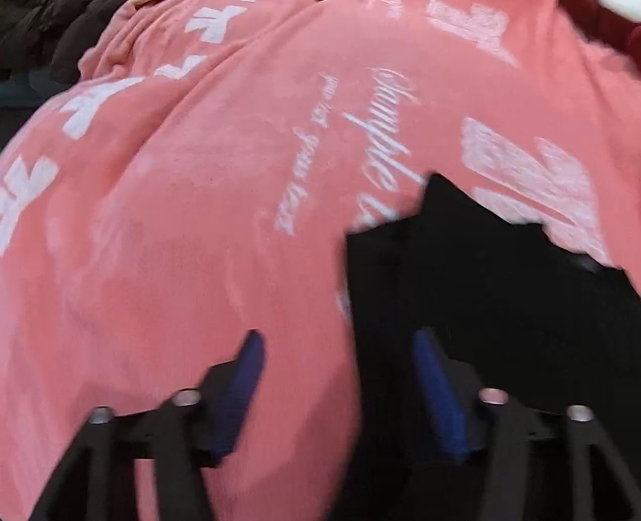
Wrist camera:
Given the point at x=547, y=201 and the point at x=308, y=230, the farther one from the lens is the point at x=547, y=201.
Between the point at x=147, y=288 and the point at x=401, y=80, the one closer to the camera is the point at x=147, y=288.
The distance from the camera to the point at x=319, y=358 is 163 mm.
